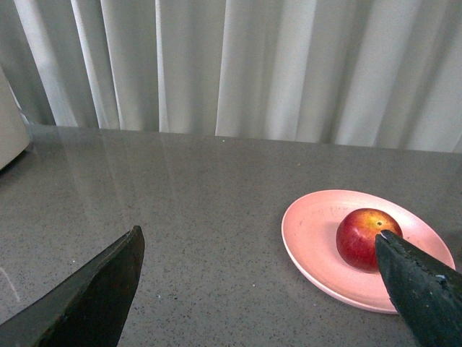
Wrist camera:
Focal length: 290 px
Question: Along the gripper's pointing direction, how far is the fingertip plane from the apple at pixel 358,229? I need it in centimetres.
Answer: 20.2cm more.

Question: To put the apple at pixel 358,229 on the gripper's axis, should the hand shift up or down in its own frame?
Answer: Move down.

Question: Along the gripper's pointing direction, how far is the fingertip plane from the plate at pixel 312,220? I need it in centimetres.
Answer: 29.1cm more.

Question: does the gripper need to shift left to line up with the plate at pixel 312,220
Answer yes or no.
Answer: no

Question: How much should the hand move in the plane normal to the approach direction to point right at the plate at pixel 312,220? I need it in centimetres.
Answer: Move 12.4cm to the right and 22.3cm down.

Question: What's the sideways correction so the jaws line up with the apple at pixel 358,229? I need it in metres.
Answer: It comes to 0.152m to the right.

